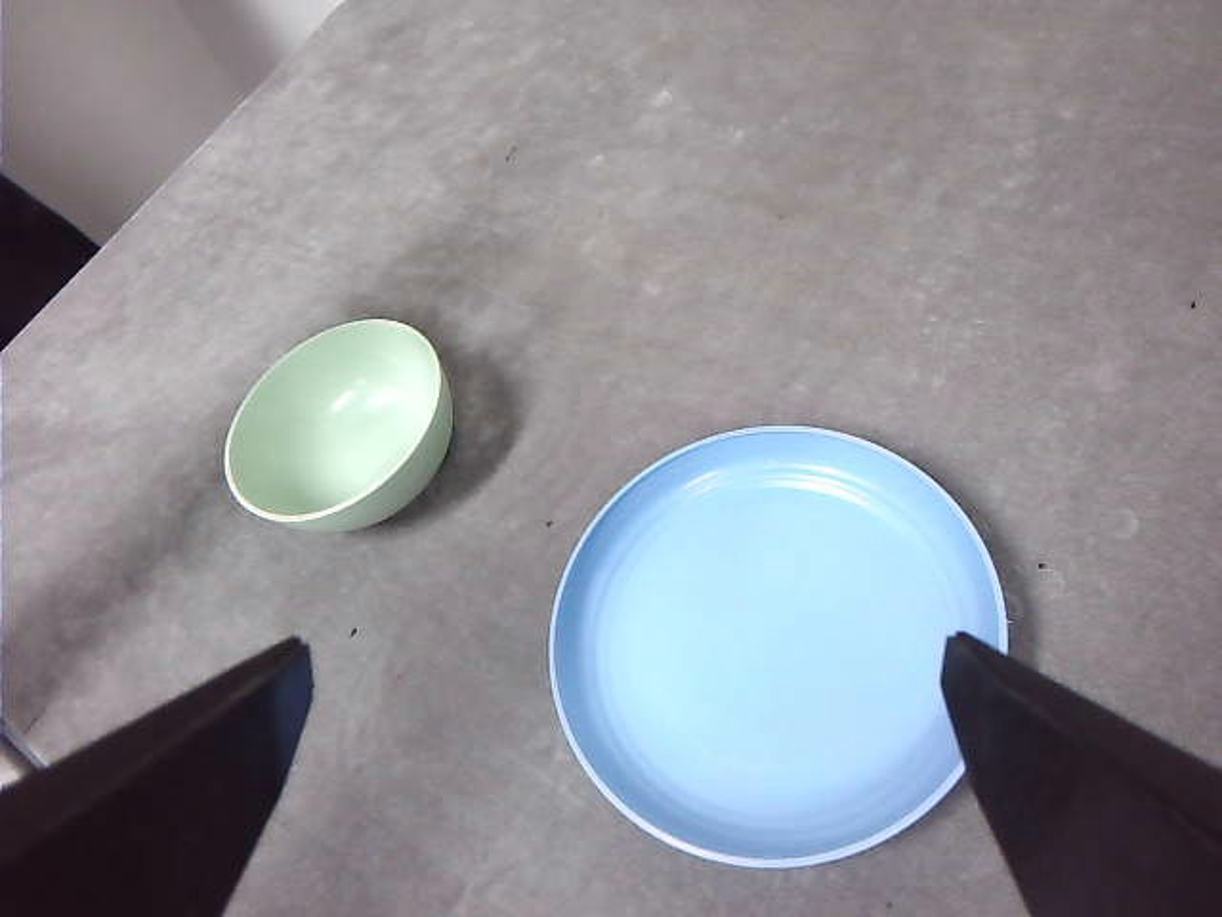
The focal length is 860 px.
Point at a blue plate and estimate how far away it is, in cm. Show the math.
Pixel: (760, 600)
Opposite edges: (699, 854), (845, 435)
Size in pixels = √((845 − 699)² + (854 − 435)²) = 444 px
Actual size ≈ 19.8 cm
Distance from the camera = focal length × actual size ÷ size in pixels = 860 × 19.8 ÷ 444 = 38.4 cm
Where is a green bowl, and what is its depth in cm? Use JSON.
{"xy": [337, 438], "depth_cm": 55.4}
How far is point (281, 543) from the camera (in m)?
0.521
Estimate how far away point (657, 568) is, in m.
0.426
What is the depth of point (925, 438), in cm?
43.0
